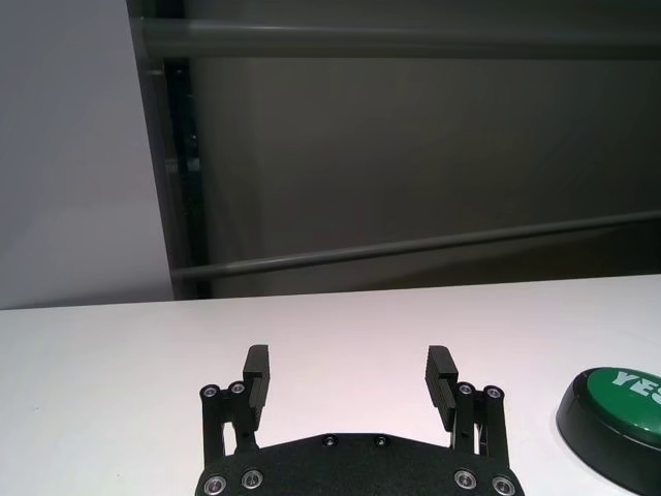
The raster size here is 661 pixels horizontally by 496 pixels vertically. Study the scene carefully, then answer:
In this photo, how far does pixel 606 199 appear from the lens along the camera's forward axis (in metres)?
1.028

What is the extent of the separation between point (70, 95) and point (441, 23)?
22.66 inches

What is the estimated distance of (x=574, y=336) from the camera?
38.1cm

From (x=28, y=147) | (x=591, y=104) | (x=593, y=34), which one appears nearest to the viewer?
(x=28, y=147)

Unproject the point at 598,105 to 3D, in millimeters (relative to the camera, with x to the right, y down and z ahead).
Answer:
(635, -331, 938)

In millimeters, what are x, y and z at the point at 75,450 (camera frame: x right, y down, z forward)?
(-166, 134, 266)

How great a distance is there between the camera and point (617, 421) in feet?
0.773

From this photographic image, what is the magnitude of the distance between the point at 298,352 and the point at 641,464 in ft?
0.822

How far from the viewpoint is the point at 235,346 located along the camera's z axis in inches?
15.10

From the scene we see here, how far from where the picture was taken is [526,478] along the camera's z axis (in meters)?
0.238

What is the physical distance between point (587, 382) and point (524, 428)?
2.03 inches

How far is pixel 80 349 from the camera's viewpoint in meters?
0.384

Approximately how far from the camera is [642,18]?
2.631 feet

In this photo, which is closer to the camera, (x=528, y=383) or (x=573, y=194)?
(x=528, y=383)

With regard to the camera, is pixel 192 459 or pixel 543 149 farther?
pixel 543 149

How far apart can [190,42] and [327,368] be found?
464 millimetres

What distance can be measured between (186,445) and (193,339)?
0.464 feet

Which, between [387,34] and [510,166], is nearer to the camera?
[387,34]

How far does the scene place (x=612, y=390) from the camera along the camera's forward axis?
256 millimetres

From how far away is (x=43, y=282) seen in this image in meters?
0.469

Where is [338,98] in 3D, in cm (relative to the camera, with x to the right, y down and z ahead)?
(2.3, -30.5, 83.0)

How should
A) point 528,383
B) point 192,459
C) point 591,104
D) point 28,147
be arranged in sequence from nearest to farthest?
point 192,459, point 528,383, point 28,147, point 591,104

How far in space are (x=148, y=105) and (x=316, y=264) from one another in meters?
0.395
